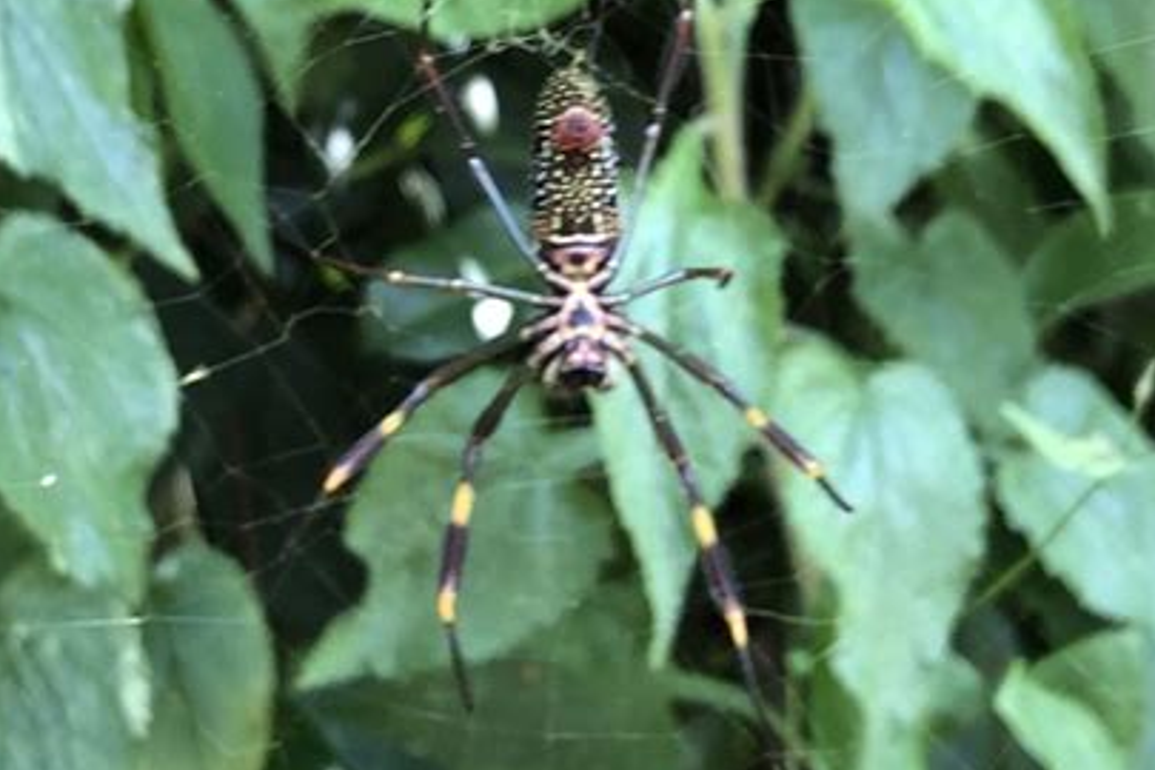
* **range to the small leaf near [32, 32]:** 325 millimetres
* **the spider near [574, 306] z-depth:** 382 millimetres
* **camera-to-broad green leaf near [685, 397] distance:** 373 millimetres
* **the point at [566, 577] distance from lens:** 381 millimetres
